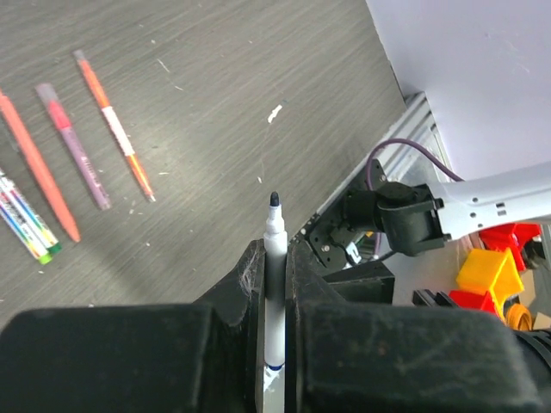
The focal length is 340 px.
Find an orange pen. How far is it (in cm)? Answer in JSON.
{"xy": [90, 77], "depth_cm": 31.0}
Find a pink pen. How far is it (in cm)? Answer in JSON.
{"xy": [46, 94], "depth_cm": 28.7}
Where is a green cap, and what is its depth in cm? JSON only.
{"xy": [45, 258], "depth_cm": 29.2}
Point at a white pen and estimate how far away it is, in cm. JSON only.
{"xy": [276, 241], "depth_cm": 12.2}
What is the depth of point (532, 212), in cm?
38.4
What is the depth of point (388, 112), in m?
0.598
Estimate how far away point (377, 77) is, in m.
0.576
